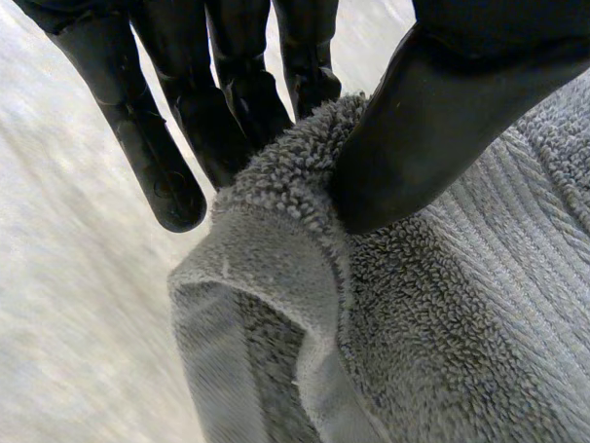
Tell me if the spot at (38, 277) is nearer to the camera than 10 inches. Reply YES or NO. NO
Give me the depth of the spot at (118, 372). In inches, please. 23.0 inches
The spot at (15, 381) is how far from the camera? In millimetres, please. 523 millimetres
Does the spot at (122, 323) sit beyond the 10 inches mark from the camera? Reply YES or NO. YES
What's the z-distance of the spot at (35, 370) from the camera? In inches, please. 21.1 inches
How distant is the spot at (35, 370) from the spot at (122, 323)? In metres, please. 0.127 metres
